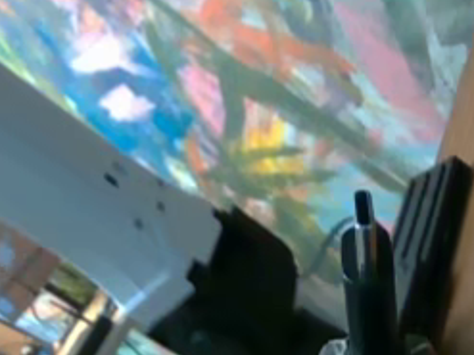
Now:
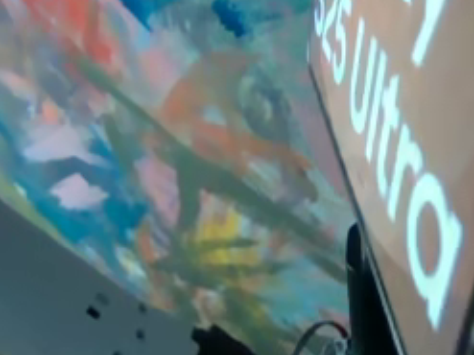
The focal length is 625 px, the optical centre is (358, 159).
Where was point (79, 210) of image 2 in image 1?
[128, 121]
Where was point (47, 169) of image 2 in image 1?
[94, 81]
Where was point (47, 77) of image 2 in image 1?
out of view
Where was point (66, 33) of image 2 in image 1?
out of view
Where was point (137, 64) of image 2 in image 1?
out of view
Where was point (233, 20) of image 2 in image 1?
out of view
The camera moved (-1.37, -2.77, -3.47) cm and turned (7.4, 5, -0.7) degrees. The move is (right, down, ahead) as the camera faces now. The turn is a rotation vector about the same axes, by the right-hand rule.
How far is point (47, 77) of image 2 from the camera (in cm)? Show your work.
Same point in image 1: out of view, so can't triangulate
Estimated depth ≈ 111.2 cm
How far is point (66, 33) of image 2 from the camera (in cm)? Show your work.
Same point in image 1: out of view, so can't triangulate
Estimated depth ≈ 102.9 cm
